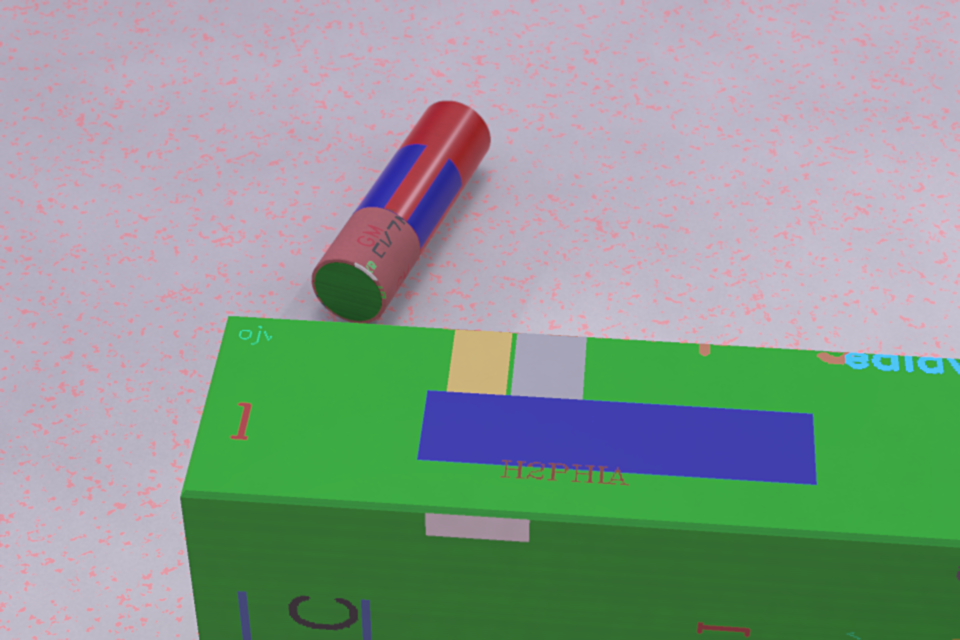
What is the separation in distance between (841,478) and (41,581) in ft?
0.568

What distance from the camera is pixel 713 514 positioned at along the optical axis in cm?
30.2

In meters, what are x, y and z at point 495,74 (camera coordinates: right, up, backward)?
(0.004, 0.064, -0.535)

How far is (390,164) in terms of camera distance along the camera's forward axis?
1.573ft

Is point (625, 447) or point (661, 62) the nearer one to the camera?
point (625, 447)

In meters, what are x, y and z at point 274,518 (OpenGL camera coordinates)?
(-0.031, -0.030, -0.306)

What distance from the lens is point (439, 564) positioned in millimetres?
310

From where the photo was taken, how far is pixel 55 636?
39.4 cm

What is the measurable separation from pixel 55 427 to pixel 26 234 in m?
0.067

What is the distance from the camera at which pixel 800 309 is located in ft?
1.529

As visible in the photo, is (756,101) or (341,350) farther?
(756,101)

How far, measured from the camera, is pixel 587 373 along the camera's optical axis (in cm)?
32.4

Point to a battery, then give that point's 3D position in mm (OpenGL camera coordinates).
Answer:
[401, 212], at (-18, 24, -464)

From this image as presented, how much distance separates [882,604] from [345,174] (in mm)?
230

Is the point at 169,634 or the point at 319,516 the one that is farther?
the point at 169,634

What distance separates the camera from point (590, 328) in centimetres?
46.1

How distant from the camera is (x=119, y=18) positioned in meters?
0.554

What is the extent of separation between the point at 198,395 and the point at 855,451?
178mm
